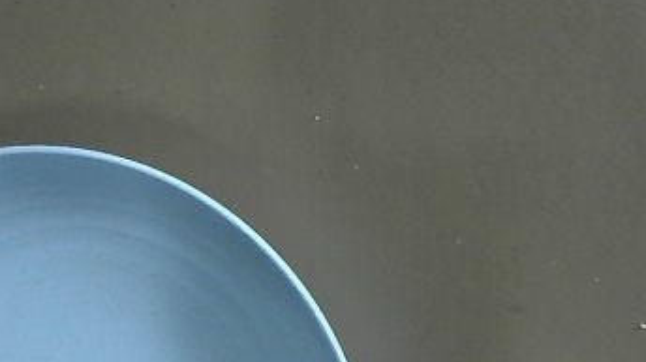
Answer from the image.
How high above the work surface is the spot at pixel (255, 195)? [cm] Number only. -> 0.0
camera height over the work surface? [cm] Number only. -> 30.5
